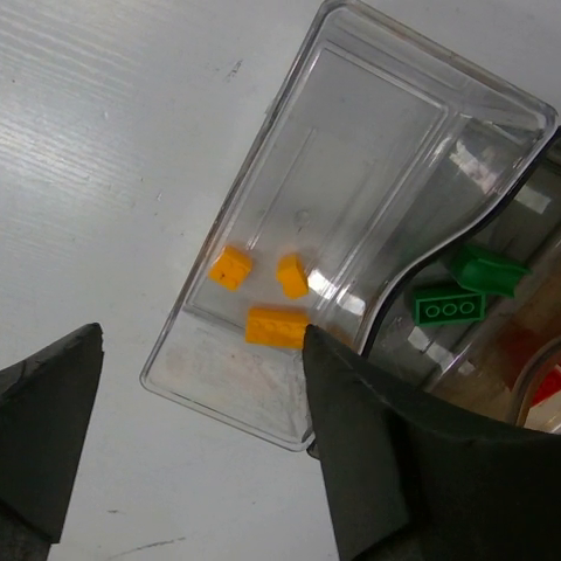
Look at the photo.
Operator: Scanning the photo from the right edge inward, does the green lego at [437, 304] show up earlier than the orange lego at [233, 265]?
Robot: yes
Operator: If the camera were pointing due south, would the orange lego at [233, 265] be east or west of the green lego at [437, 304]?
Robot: east
